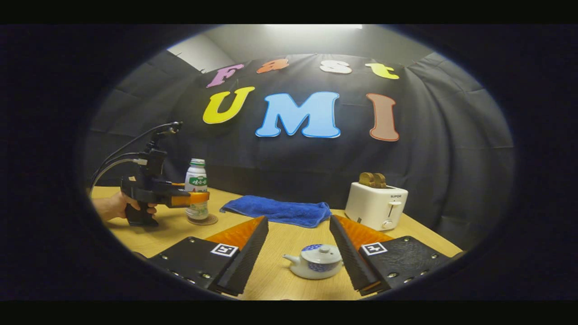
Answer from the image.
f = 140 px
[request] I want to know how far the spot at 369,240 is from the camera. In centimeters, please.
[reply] 8.0cm.
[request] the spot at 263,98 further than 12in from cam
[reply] Yes.
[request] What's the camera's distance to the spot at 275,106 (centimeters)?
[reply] 54.5cm.
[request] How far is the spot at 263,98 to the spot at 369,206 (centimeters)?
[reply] 67.2cm.
